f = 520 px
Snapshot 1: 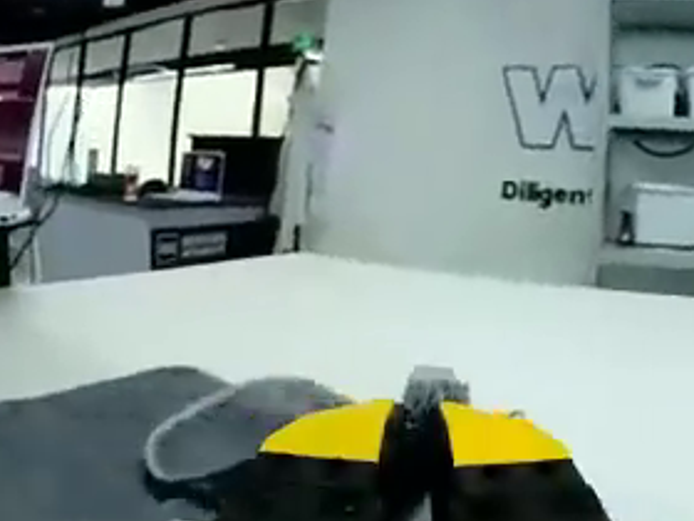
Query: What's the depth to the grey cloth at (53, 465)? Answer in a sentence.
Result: The grey cloth at (53, 465) is at a depth of 31 centimeters.
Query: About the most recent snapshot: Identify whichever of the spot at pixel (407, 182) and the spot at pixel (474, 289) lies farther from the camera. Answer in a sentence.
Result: Between the spot at pixel (474, 289) and the spot at pixel (407, 182), the one that lies farther from the camera is the spot at pixel (407, 182).
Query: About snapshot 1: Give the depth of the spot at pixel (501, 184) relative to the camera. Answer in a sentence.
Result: The distance from the camera to the spot at pixel (501, 184) is 276 centimeters.
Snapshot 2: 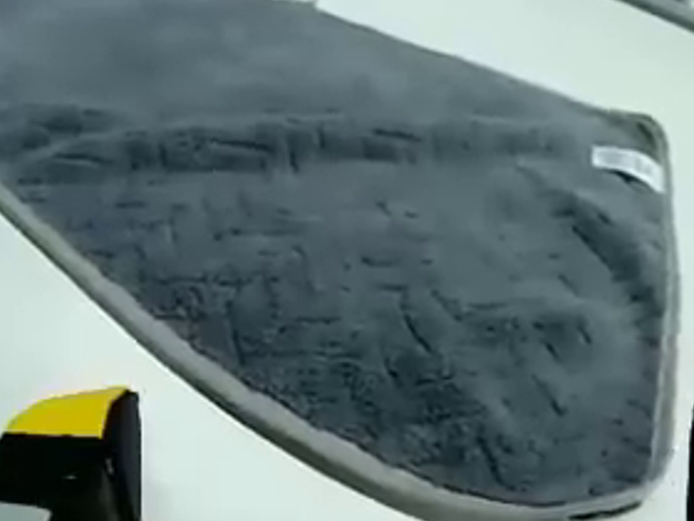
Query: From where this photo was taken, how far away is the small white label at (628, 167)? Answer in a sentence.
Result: The camera is separated from the small white label at (628, 167) by 29 centimeters.
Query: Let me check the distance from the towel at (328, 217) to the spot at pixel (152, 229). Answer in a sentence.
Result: distance from the towel at (328, 217) to the spot at pixel (152, 229) is roughly 7 centimeters
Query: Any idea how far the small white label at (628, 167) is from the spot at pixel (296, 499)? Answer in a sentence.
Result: The spot at pixel (296, 499) lies at a distance from the small white label at (628, 167) of about 27 centimeters.
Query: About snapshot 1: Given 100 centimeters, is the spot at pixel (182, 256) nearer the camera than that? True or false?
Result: False
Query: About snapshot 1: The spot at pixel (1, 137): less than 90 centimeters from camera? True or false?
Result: True
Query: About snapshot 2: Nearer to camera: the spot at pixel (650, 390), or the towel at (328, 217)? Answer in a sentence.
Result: Comparing the spot at pixel (650, 390) with the towel at (328, 217), the nearer to the camera is the spot at pixel (650, 390).
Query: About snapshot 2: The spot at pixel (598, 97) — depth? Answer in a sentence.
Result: Seen from the camera, the spot at pixel (598, 97) lies at a depth of 40 centimeters.
